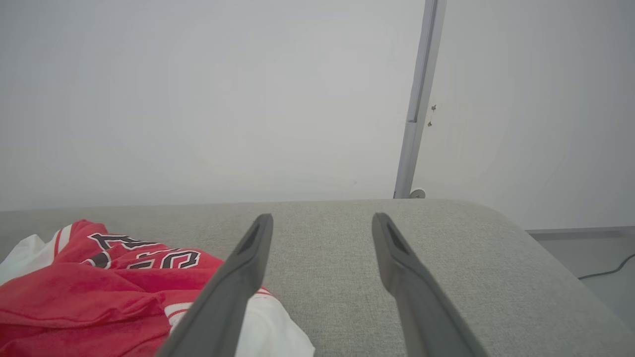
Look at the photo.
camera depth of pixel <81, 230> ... 10.6in
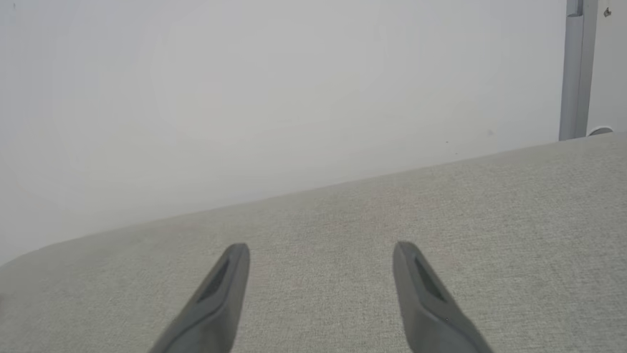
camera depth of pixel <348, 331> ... 9.5in
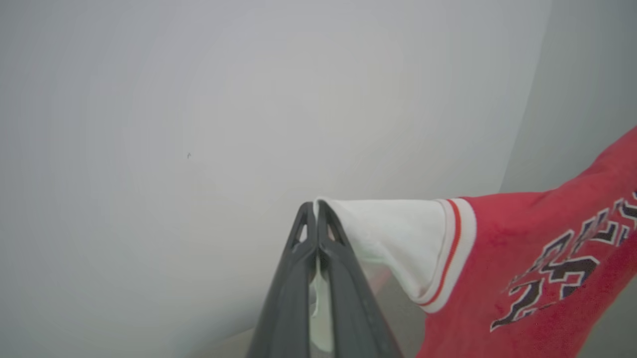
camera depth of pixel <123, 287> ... 17.6in
